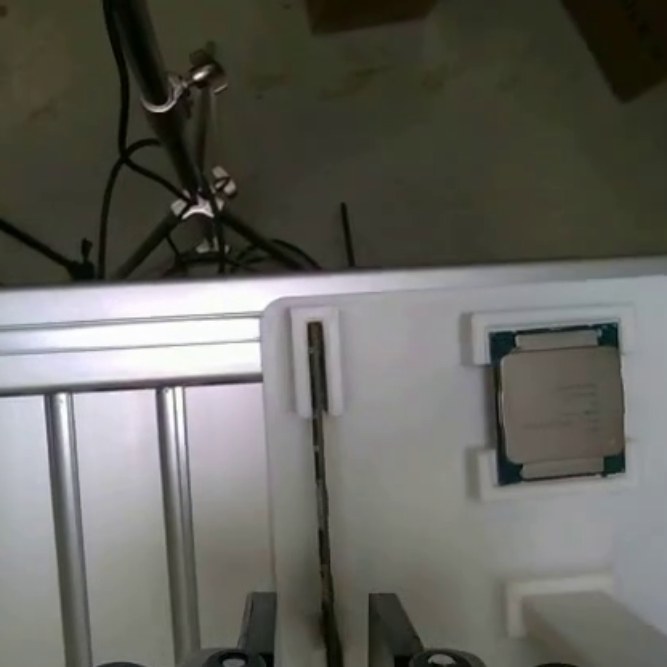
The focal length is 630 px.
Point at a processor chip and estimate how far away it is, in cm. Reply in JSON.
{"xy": [558, 385], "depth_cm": 21.2}
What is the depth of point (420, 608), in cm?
22.3
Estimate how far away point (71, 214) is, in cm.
104.3
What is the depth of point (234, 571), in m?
0.230
